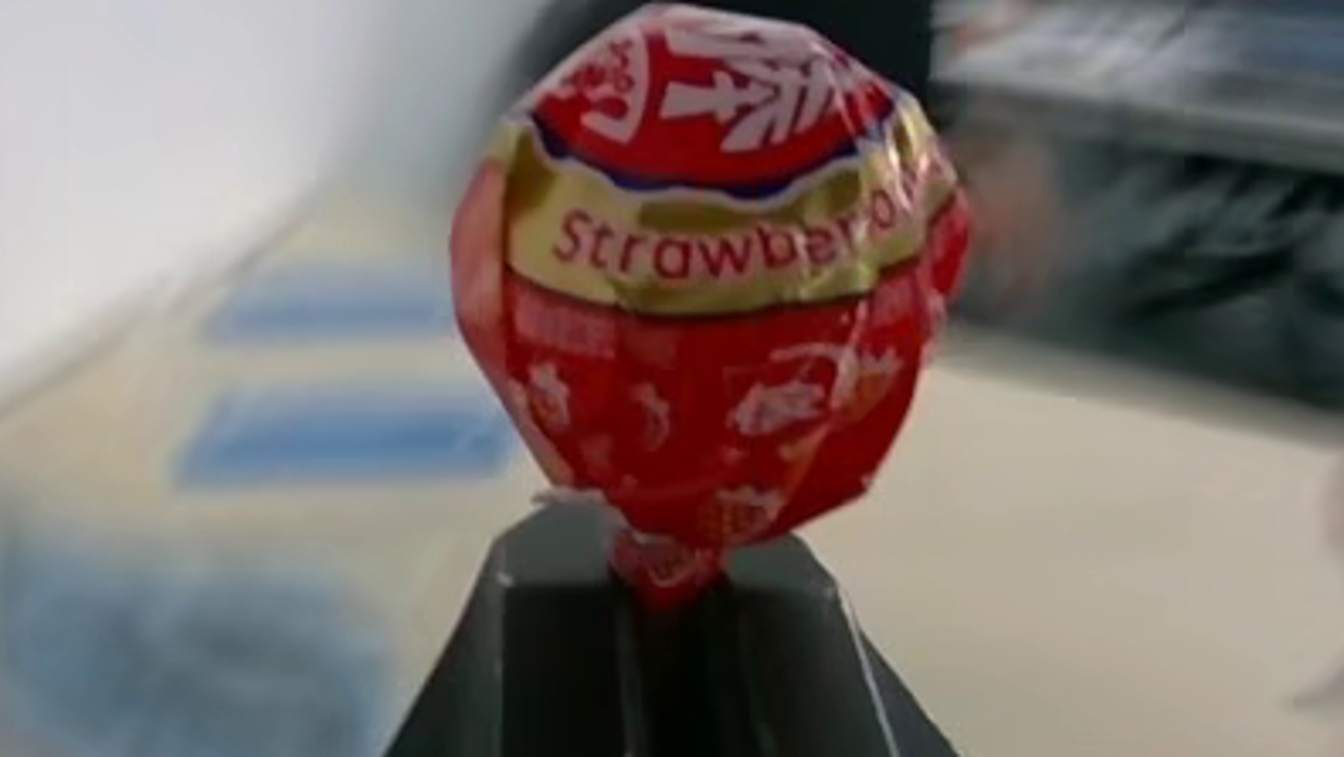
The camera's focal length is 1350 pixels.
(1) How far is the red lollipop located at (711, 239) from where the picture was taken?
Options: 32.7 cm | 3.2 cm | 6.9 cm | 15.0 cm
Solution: 6.9 cm
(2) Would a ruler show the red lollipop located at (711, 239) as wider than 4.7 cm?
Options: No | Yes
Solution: No
